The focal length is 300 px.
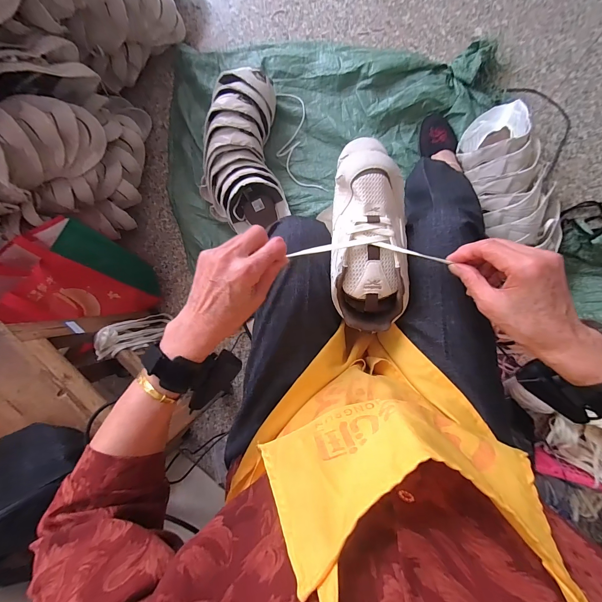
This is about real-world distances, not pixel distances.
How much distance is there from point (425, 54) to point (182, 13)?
2.159ft

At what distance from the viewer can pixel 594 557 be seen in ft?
0.699

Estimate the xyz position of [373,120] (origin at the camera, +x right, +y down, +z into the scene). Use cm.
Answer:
(18.5, -46.4, 75.0)

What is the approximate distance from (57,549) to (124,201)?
2.525 ft

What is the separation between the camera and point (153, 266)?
86.3 cm

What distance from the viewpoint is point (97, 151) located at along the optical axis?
2.128ft

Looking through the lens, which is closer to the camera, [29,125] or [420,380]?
[420,380]

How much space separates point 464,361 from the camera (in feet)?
1.204

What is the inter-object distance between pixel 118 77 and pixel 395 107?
724 mm

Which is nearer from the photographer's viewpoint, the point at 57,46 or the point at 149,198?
the point at 57,46

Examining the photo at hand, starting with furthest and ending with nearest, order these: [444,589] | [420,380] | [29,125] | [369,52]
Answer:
[369,52], [29,125], [420,380], [444,589]

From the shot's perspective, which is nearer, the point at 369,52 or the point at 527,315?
the point at 527,315

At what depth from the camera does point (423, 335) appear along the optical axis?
0.388m

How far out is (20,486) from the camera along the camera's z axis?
392 millimetres

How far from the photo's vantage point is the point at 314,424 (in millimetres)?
315

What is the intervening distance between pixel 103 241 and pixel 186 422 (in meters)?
0.455

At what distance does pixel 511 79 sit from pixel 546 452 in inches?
33.70

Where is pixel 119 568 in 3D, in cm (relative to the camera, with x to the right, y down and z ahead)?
(-13.3, 19.5, 21.8)

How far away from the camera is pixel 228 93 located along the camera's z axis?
0.679 metres

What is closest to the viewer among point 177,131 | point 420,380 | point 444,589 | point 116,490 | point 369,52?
point 444,589

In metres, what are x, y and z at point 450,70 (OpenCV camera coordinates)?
(0.360, -0.554, 0.702)

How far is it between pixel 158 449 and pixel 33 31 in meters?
0.787

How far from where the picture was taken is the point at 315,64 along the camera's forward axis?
73.6 cm
